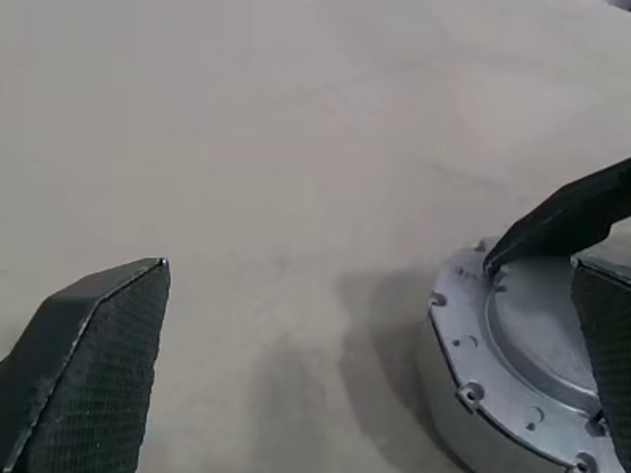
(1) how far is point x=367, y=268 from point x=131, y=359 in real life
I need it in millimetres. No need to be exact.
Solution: 177 millimetres
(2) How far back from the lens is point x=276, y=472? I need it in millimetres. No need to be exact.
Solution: 185 millimetres
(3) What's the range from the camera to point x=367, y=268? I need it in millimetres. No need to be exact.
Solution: 257 millimetres
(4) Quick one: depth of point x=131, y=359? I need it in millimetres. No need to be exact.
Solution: 86 millimetres
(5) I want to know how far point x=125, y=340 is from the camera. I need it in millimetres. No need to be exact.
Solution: 84 millimetres
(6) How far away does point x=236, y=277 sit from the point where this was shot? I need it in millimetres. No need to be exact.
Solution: 245 millimetres
